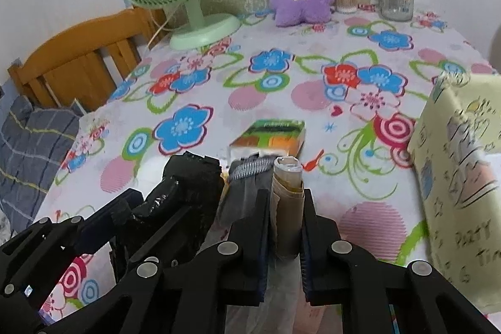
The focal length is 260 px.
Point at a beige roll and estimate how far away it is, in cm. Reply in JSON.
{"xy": [287, 197], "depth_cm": 9.1}
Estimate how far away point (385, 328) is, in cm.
4.4
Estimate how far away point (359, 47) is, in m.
0.408
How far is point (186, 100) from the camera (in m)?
0.365
